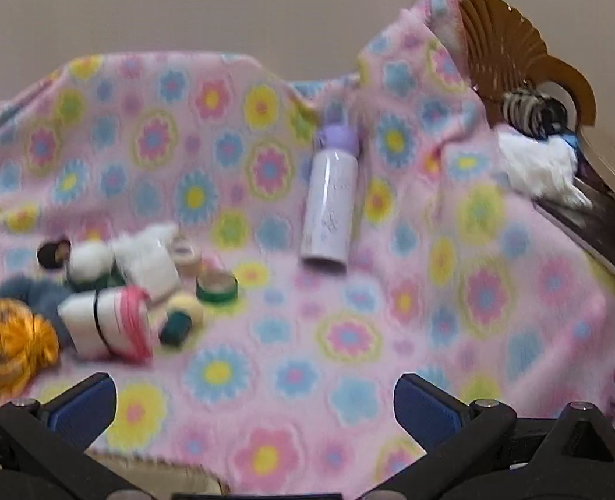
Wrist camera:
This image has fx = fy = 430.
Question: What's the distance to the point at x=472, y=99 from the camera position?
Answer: 529 millimeters

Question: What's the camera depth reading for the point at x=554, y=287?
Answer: 278 millimeters

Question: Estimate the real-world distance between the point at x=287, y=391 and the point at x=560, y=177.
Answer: 305 millimeters

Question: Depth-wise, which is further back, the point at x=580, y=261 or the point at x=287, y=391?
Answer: The point at x=287, y=391

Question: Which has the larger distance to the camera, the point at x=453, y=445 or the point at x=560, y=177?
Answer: The point at x=560, y=177

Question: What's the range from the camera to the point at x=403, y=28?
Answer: 525 millimeters

